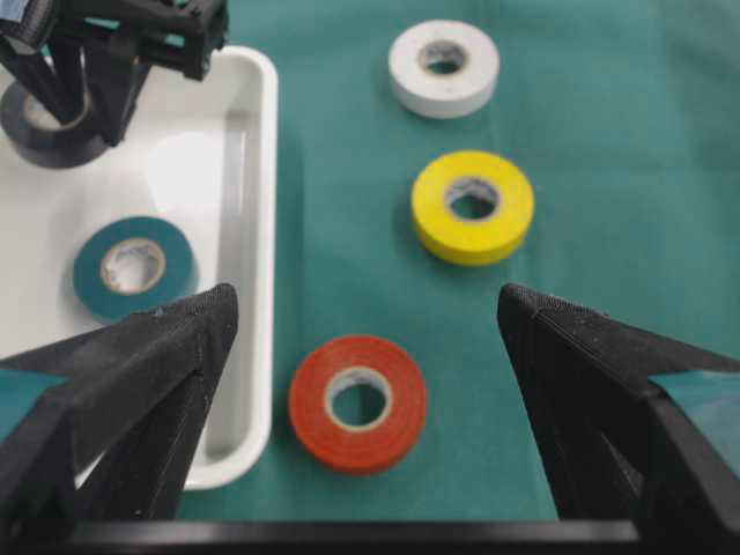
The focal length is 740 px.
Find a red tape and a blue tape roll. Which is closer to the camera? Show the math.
Red tape: pixel (363, 450), depth: about 37.9 cm
Blue tape roll: pixel (150, 237), depth: about 44.8 cm
Comparison: 37.9 < 44.8
Closer: red tape
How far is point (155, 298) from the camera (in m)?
0.427
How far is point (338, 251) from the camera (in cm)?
46.2
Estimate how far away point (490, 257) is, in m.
0.445
